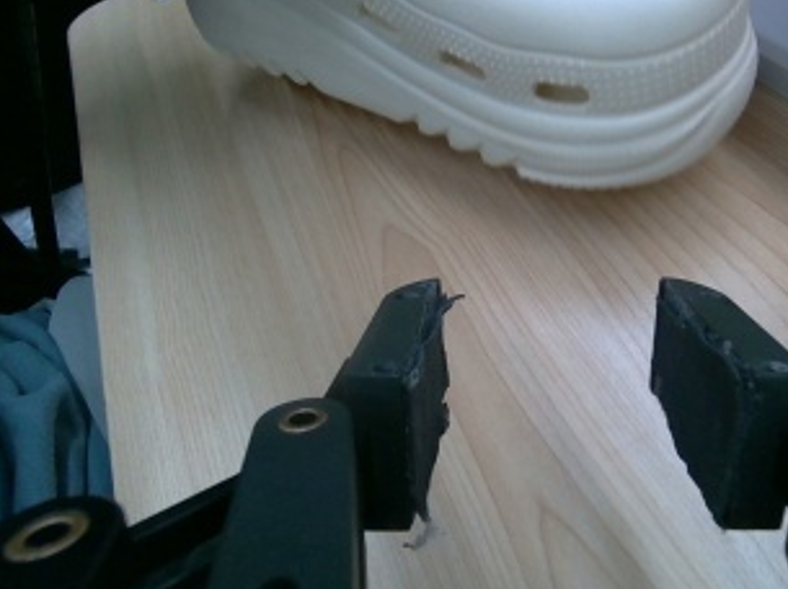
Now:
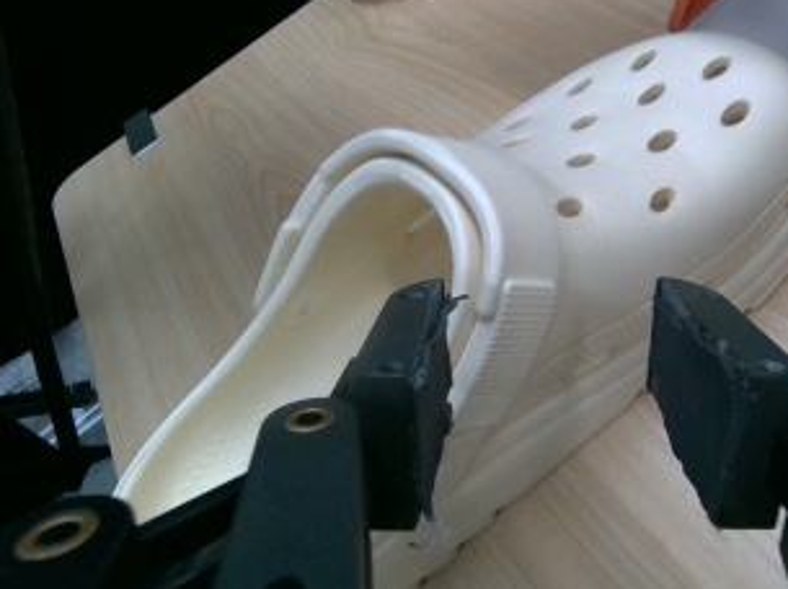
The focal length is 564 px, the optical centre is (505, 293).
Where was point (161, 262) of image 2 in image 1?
[167, 99]
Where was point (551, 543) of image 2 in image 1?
[482, 383]
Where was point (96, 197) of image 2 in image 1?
[113, 32]
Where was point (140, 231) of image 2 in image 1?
[152, 68]
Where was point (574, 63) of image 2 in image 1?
out of view
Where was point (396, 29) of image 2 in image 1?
out of view
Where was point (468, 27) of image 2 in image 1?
out of view
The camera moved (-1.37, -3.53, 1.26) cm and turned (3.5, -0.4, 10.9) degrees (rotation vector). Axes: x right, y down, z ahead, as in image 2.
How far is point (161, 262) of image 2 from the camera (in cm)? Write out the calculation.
Match in image 1: (167, 99)
Lens distortion: small
With the camera's turn undone = (167, 99) rotated by (-3.5, 0.4, -10.9) degrees = (151, 202)
Disparity in y = 202 - 262 = -60 px
Pixels from centre = 202 - 293 = -91 px
Depth = (focal length * move down - pixels from centre * move ahead) / disparity = (564 * (-3.53) - (-91) * 1.26) / (-60) = (-1990.92 - (-114.66)) / (-60) = -1876.26 / (-60) = 31.3 cm
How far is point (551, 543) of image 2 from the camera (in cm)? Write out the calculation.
Match in image 1: (482, 383)
Lens distortion: small
With the camera's turn undone = (482, 383) rotated by (-3.5, 0.4, -10.9) degrees = (507, 421)
Disparity in y = 421 - 543 = -122 px
Pixels from centre = 421 - 293 = 128 px
Depth = (focal length * move down - pixels from centre * move ahead) / disparity = (564 * (-3.53) - 128 * 1.26) / (-122) = (-1990.92 - 161.28) / (-122) = -2152.2 / (-122) = 17.6 cm
